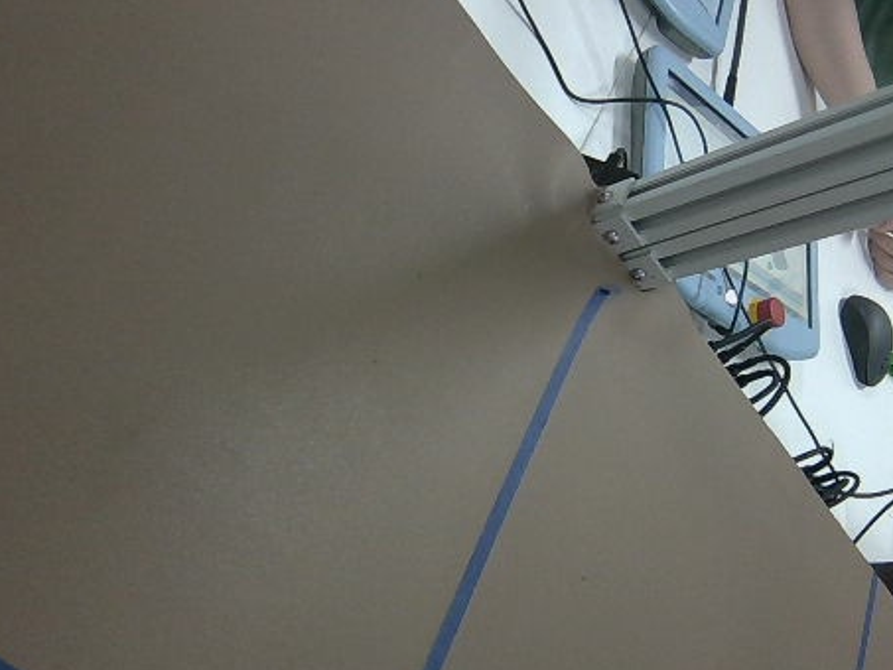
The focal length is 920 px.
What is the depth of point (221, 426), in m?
0.36
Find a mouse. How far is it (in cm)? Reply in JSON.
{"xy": [866, 322], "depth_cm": 105.4}
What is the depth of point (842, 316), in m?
1.07
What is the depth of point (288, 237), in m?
0.40
